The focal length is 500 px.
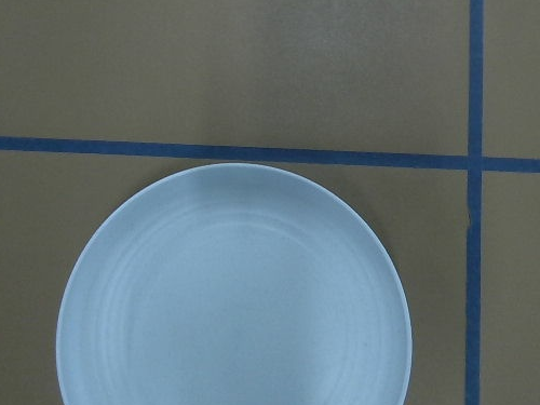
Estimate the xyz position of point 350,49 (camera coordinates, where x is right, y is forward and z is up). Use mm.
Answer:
(60, 366, 114)

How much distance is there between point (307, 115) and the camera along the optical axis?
365 millimetres

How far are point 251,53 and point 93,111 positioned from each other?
0.13 m

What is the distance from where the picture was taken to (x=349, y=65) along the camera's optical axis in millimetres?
365

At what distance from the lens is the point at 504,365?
336mm

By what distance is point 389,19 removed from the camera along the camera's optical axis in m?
0.36

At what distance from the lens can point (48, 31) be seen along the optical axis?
15.32 inches

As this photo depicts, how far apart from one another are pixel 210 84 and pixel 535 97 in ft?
0.78

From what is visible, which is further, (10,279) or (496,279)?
(10,279)

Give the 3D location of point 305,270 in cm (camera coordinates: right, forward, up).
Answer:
(2.5, 35.0, -4.8)

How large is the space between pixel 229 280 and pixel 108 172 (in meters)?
0.12

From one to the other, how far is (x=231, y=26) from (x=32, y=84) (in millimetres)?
156

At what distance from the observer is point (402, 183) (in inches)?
13.93

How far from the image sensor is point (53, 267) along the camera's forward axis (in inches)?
14.63

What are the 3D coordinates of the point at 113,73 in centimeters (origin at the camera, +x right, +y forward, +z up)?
(-11.7, 38.1, 9.7)

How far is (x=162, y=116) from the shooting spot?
375 mm

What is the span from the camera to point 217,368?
350 mm

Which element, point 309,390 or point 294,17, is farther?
point 294,17

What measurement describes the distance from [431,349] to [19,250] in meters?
0.30

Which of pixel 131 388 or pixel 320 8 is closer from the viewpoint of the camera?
pixel 131 388

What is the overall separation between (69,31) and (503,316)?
0.38 metres
